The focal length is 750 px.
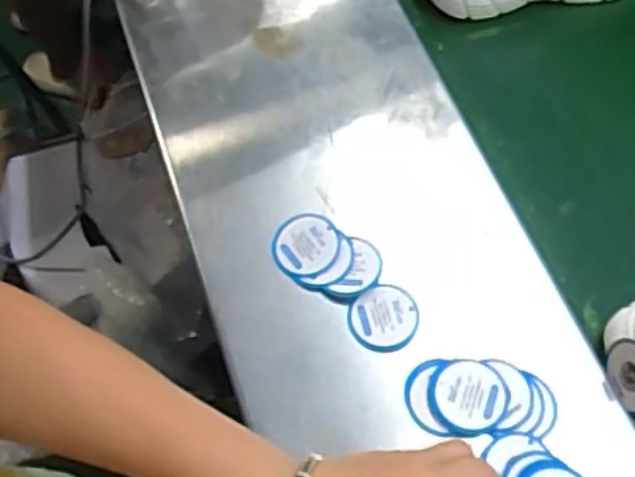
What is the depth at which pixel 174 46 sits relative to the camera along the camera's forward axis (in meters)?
0.646

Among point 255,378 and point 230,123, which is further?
point 230,123

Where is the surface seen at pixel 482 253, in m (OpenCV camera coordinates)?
(0.120, 0.011, 0.547)

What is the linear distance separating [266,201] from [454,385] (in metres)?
0.196

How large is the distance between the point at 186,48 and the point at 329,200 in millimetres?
198

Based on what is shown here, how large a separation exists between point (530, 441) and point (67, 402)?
0.281 metres

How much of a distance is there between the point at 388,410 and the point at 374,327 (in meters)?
0.058

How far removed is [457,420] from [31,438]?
256mm

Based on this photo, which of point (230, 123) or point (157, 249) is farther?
point (157, 249)

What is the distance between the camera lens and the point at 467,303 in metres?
0.522

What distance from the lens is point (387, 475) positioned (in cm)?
40.5

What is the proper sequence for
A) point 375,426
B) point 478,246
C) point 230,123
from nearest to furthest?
point 375,426 < point 478,246 < point 230,123

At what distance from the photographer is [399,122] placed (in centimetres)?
60.9

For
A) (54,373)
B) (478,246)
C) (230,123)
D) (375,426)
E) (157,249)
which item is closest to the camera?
(54,373)

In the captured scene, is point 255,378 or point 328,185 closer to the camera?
point 255,378

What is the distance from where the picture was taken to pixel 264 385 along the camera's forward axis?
488 mm

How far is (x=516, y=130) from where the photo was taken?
2.074ft

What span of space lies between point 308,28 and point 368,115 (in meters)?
0.107

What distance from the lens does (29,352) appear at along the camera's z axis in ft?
1.308

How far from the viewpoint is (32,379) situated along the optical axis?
0.396 metres

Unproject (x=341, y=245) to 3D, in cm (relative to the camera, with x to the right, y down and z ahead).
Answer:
(1.7, 0.5, 53.5)

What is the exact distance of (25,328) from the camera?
15.96 inches

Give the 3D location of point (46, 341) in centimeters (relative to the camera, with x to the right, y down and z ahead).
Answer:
(-14.7, 5.6, 40.5)
